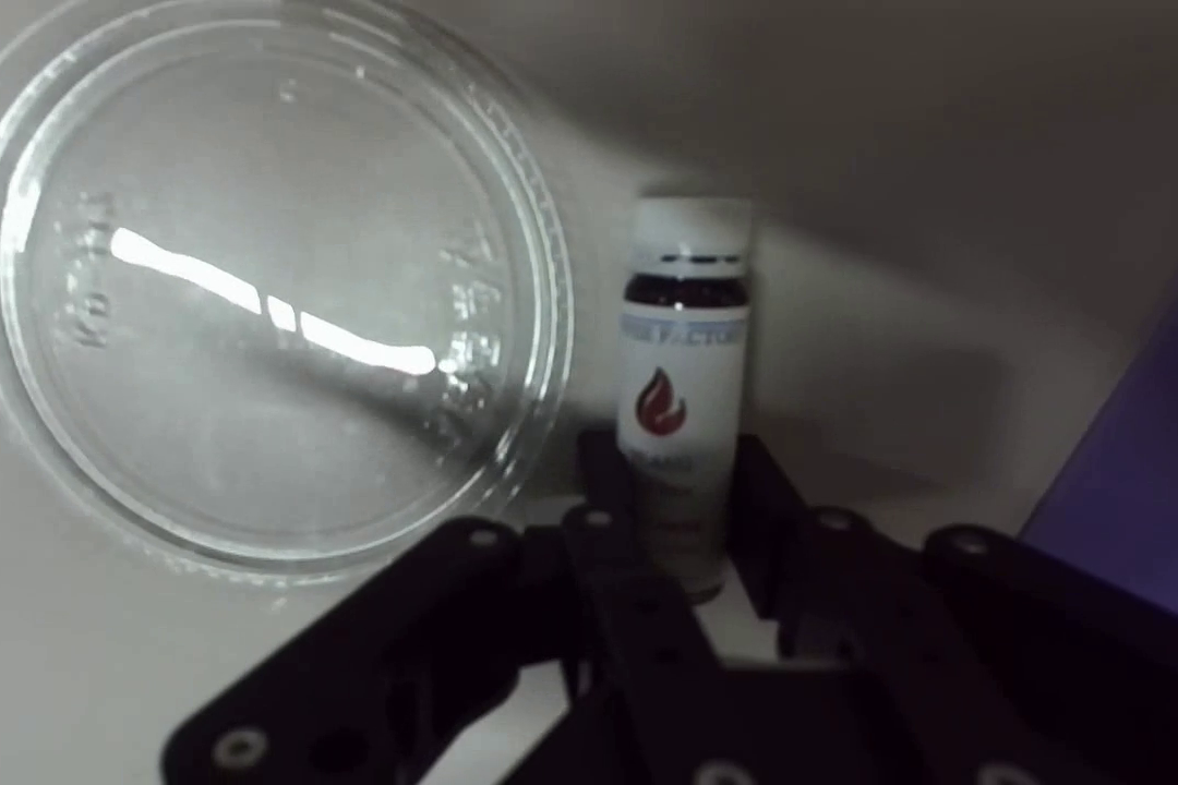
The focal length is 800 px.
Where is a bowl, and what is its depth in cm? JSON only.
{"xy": [263, 458], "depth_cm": 17.2}
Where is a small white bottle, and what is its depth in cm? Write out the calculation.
Pixel: (683, 383)
Edges: (617, 392), (745, 402)
Apparent size = √((745 - 617)² + (402 - 392)²) = 128 px
Real size ≈ 2.5 cm
Depth = focal length × real size / apparent size = 800 × 2.5 / 128 = 15.6 cm
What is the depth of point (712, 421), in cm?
15.1
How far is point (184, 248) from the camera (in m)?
0.16
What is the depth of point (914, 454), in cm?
17.8
